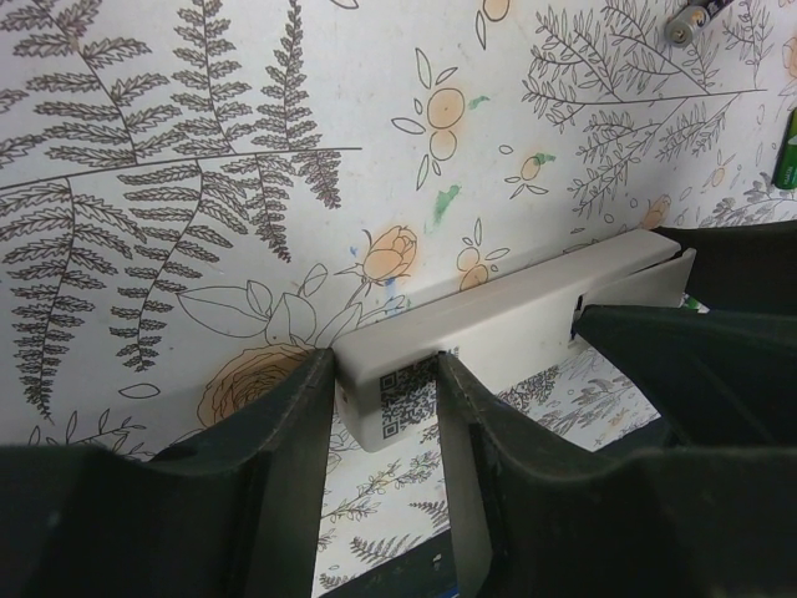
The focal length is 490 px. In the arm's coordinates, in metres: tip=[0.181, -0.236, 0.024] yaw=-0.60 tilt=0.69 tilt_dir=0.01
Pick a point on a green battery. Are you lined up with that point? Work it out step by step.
Green battery: pixel (791, 148)
Where the gripper would land if it went straight down: (384, 362)
Error right in the image ≈ 0.251 m
Error up in the image ≈ 0.037 m
Image right, in the arm's axes = (cos(yaw), sin(yaw)) = (cos(-0.60), sin(-0.60)) = (0.825, -0.565)
Image up, in the arm's axes = (-sin(yaw), cos(yaw)) = (0.565, 0.825)
Move = error right · image right + error up · image up = 0.251 · (0.825, -0.565) + 0.037 · (0.565, 0.825) = (0.228, -0.111) m
New position = tip + move = (0.181, -0.236) + (0.228, -0.111) = (0.409, -0.347) m
Length of the move = √(0.228² + (-0.111)²) = 0.254 m
Lined up (within 0.02 m)? 0.254 ≥ 0.02, so no
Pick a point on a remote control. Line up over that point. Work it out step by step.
Remote control: pixel (523, 318)
Where the gripper would land if it went straight down: (384, 362)
Error right in the image ≈ 0.050 m
Error up in the image ≈ 0.005 m
Image right, in the arm's axes = (cos(yaw), sin(yaw)) = (cos(-0.60), sin(-0.60)) = (0.825, -0.565)
Image up, in the arm's axes = (-sin(yaw), cos(yaw)) = (0.565, 0.825)
Move = error right · image right + error up · image up = 0.050 · (0.825, -0.565) + 0.005 · (0.565, 0.825) = (0.044, -0.024) m
New position = tip + move = (0.181, -0.236) + (0.044, -0.024) = (0.225, -0.260) m
Length of the move = √(0.044² + (-0.024)²) = 0.050 m
Lined up to begin with (within 0.02 m)? 0.050 ≥ 0.02, so no
